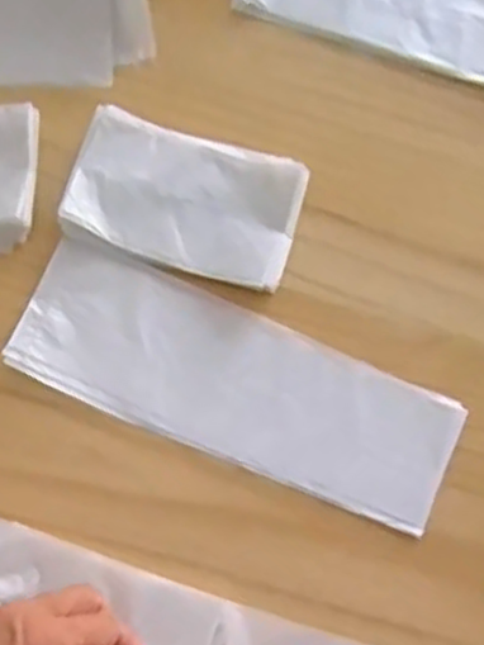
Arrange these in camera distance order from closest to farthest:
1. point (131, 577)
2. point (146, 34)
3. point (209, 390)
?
point (131, 577), point (209, 390), point (146, 34)

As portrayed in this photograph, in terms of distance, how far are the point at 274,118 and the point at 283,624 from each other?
304 mm

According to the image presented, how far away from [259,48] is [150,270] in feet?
0.542

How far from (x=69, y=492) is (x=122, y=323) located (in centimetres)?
10.0

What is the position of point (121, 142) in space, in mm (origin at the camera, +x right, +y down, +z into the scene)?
(-70, -103, 553)

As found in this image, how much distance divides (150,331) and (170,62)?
17.2 cm

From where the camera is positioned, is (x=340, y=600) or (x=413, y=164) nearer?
(x=340, y=600)

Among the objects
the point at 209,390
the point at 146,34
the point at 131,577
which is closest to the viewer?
the point at 131,577

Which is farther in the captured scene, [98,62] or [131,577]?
[98,62]

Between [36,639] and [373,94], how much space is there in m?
0.386

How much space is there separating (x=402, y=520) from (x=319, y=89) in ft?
0.888

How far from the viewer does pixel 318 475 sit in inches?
20.29

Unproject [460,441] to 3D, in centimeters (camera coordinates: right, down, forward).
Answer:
(12.1, 6.7, 52.7)

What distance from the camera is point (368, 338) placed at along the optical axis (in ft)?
1.793

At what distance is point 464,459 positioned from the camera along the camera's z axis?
20.60 inches

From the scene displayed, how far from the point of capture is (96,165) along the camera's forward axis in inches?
21.53

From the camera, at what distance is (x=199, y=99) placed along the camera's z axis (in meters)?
0.590

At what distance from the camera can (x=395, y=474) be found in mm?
515

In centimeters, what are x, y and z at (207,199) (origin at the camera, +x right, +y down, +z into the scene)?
(-2.1, -7.0, 55.3)

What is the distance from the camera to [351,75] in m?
0.607

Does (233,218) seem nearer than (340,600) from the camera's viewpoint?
No

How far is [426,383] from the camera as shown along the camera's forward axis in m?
0.539

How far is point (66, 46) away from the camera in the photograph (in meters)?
0.573
